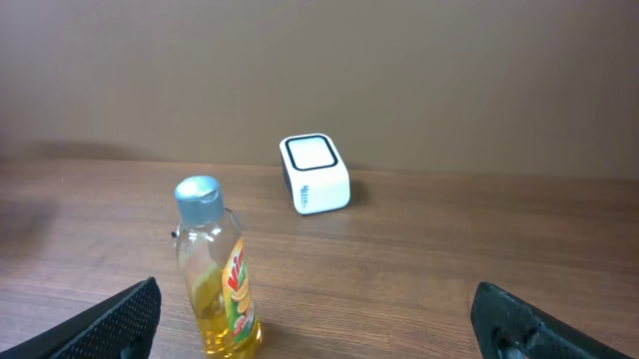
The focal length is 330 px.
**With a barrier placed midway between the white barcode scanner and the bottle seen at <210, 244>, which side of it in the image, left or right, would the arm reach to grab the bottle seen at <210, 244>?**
Left

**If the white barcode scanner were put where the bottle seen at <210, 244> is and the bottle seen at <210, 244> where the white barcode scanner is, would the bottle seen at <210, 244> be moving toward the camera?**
No

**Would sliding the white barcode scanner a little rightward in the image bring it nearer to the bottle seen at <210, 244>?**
No

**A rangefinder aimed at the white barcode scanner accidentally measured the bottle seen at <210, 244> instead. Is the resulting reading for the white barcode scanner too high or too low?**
Too low

